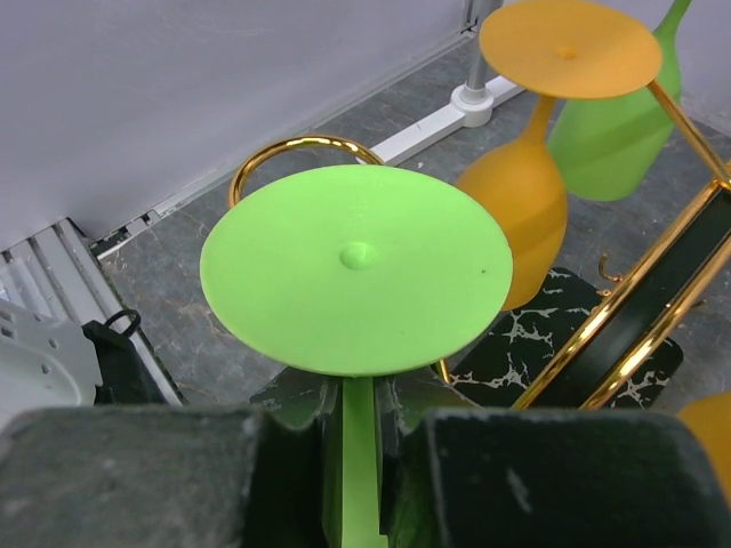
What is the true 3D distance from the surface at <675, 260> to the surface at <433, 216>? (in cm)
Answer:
around 9.1 cm
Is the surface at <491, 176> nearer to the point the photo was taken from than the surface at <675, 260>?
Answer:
no
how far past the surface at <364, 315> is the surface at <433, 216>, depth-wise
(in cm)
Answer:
around 2.2 cm
